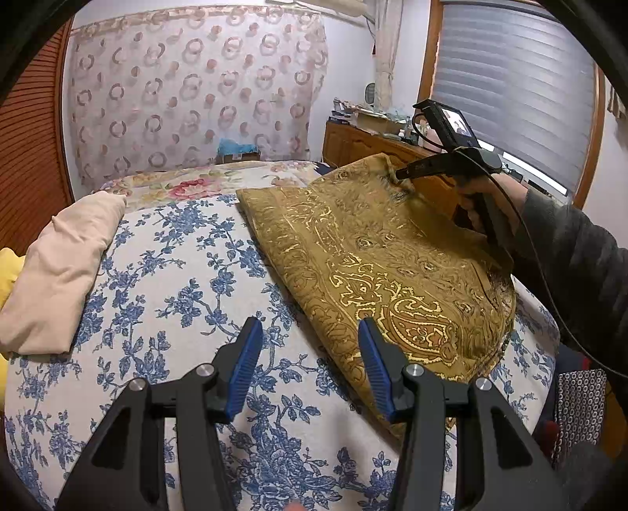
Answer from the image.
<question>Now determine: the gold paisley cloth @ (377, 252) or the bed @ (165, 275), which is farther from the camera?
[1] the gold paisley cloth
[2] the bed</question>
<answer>1</answer>
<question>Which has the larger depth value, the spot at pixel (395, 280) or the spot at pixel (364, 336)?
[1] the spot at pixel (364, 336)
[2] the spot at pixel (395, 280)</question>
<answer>2</answer>
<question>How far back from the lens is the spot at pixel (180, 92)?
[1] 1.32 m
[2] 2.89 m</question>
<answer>1</answer>
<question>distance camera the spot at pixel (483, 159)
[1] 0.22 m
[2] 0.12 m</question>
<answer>1</answer>
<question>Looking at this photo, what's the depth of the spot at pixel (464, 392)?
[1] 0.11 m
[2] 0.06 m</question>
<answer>2</answer>
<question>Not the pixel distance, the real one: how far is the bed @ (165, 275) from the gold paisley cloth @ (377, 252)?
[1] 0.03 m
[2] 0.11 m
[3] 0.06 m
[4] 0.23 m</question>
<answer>4</answer>
